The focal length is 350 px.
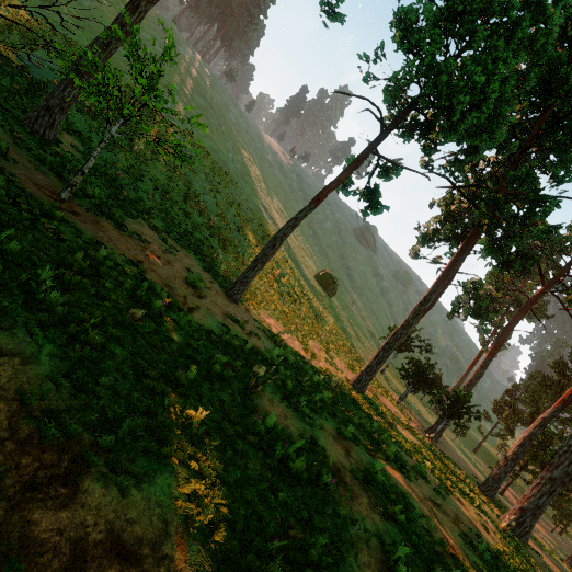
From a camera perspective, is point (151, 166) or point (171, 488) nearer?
point (171, 488)

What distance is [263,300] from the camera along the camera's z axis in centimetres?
2320

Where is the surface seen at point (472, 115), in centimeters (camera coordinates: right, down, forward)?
(750, -683, 1425)

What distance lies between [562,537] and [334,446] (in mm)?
56799

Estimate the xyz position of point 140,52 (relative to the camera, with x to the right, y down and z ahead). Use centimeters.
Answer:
(-1713, -2753, 4165)

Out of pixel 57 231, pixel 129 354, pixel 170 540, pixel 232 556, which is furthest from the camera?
pixel 57 231

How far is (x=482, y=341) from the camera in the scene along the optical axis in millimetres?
54231

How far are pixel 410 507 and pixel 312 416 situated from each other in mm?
3129

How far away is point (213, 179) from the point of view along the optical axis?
31.9 meters

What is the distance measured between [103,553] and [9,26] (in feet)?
107

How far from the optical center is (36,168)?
10516mm

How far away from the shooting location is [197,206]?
83.6 feet

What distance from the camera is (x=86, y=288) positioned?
6.49 metres

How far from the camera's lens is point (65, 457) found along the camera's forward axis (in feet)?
11.6

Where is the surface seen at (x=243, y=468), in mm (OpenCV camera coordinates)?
(-672, 2898, 5511)

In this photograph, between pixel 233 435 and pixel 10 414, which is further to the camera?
pixel 233 435

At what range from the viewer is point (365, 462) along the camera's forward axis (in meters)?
9.39

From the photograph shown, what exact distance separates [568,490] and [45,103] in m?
57.2

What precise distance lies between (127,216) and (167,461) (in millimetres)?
11480

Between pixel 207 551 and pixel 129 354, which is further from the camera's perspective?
pixel 129 354

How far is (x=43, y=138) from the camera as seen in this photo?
13.1m

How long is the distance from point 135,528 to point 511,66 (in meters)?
20.0

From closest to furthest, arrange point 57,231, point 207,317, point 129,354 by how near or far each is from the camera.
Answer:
point 129,354 < point 57,231 < point 207,317
